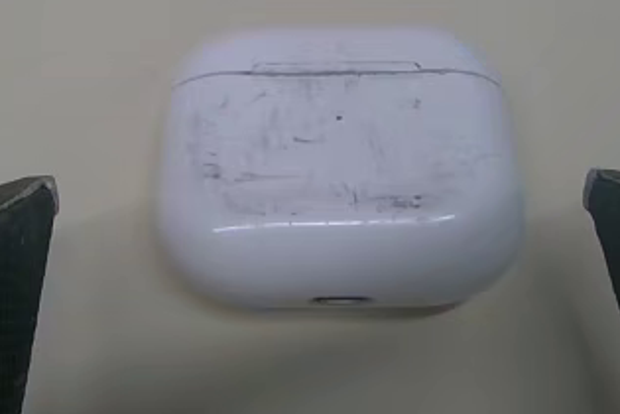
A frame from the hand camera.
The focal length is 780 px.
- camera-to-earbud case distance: 10 cm
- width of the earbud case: 5 cm
